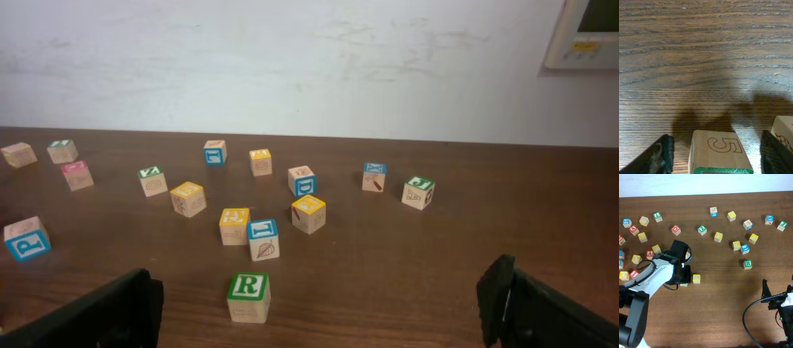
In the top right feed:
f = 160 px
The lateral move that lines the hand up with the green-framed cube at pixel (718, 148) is 5mm to the right.
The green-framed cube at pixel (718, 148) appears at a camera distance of 84mm.
